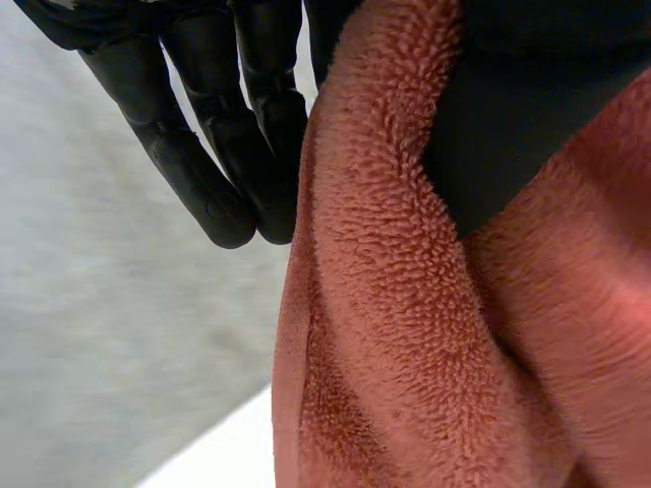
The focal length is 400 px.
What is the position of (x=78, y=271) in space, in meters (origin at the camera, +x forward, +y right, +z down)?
(0.514, -0.321, 0.032)

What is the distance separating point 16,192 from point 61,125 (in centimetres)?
10.1

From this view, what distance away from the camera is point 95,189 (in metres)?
0.527

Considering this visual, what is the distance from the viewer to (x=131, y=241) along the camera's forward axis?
0.547m

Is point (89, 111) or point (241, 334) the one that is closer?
point (89, 111)

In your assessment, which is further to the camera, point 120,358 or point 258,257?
point 258,257

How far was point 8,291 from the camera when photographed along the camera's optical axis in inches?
18.79

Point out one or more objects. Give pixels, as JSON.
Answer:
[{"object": "towel", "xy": [408, 336]}]

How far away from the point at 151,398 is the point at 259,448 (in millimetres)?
169

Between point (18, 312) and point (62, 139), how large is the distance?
22.4 cm

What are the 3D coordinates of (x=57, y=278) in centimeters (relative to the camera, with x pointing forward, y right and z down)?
(50.3, -34.2, 3.9)

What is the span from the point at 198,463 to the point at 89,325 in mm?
233

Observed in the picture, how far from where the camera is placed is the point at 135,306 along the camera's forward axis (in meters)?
0.545

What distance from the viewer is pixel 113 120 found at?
21.32 inches

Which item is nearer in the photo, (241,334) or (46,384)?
(46,384)

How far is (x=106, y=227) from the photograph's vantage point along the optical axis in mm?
532

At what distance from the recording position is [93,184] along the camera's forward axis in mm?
526

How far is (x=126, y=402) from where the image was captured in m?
0.535
